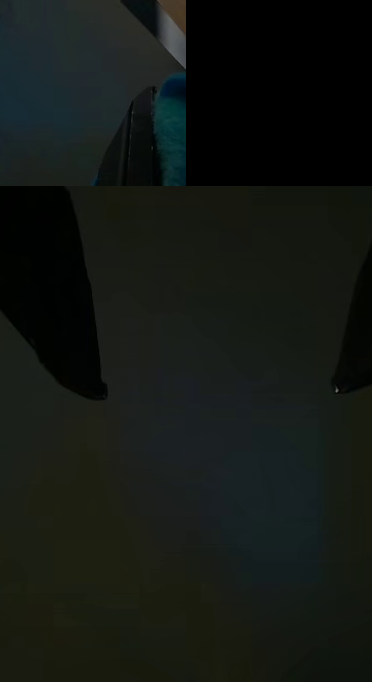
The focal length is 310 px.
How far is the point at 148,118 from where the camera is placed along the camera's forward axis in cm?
8.2

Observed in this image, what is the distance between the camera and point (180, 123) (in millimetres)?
78

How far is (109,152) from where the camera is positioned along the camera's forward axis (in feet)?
0.26

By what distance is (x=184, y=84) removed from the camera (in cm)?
8.6

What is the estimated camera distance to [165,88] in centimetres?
8.8

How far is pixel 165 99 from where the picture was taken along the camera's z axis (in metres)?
0.09

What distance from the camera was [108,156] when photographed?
7.9 centimetres
